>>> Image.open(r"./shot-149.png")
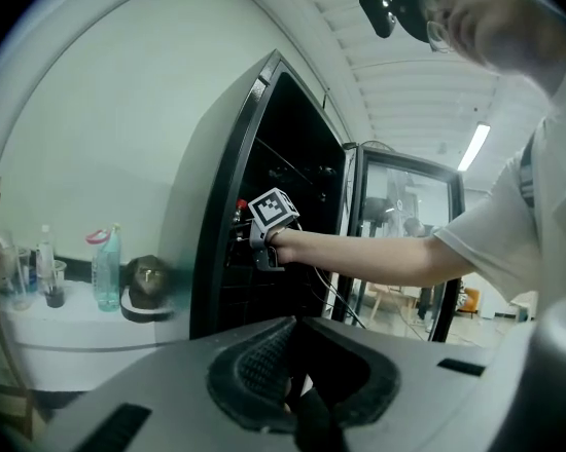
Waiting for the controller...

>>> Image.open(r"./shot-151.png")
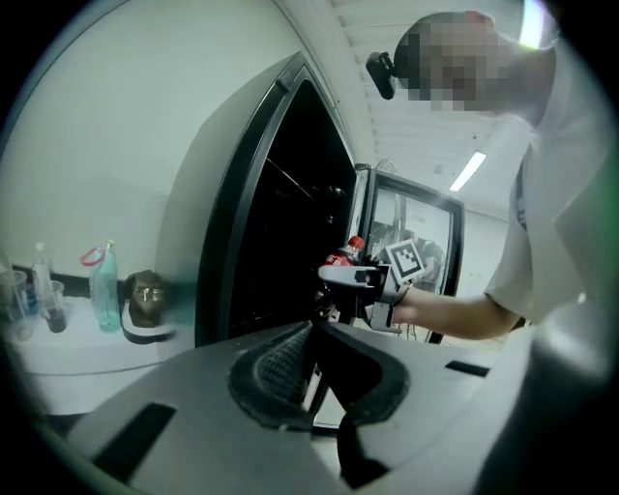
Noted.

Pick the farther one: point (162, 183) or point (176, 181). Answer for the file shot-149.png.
Point (162, 183)
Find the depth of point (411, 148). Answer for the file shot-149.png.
2.259m
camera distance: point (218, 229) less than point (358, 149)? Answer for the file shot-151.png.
Yes
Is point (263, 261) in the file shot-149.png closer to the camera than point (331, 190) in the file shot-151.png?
Yes
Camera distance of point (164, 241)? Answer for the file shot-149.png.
0.354m
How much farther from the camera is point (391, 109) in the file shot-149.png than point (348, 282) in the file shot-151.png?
1.498m
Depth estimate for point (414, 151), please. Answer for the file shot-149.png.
2.292m
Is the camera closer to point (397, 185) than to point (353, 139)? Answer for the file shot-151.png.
Yes
